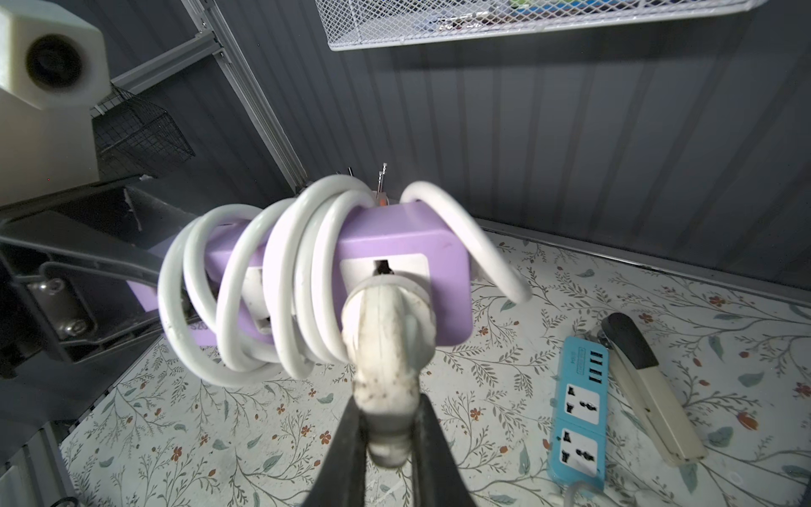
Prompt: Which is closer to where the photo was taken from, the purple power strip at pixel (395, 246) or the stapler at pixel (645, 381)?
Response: Going with the purple power strip.

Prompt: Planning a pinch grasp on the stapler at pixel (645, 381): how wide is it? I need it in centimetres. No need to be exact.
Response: Best guess: 5 cm.

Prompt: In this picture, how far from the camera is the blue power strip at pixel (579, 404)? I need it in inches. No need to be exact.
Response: About 13 in from the camera.

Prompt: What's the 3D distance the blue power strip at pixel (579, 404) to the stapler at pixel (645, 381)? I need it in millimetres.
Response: ~73 mm

